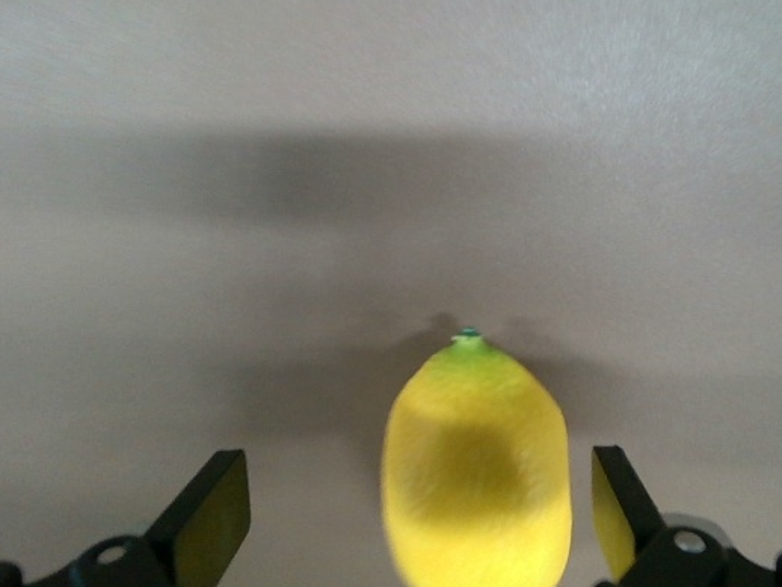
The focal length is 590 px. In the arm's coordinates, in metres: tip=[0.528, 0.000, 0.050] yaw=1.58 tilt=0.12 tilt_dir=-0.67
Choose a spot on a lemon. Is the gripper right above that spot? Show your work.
Lemon: pixel (477, 518)
Spot straight below the gripper: (421, 454)
Error right in the image ≈ 0.016 m
Error up in the image ≈ -0.012 m
Image right, in the arm's axes = (cos(yaw), sin(yaw)) = (cos(1.58), sin(1.58)) = (-0.009, 1.000)
Image up, in the arm's axes = (-sin(yaw), cos(yaw)) = (-1.000, -0.009)
Move = error right × image right + error up × image up = 0.016 × (-0.009, 1.000) + (-0.012) × (-1.000, -0.009) = (0.012, 0.016) m
Goal = tip + move = (0.528, 0.000) + (0.012, 0.016) = (0.540, 0.016) m
Length of the move = √(0.012² + 0.016²) = 0.02000 m
Lined up (within 0.02 m)? 0.02000 ≥ 0.02, so no
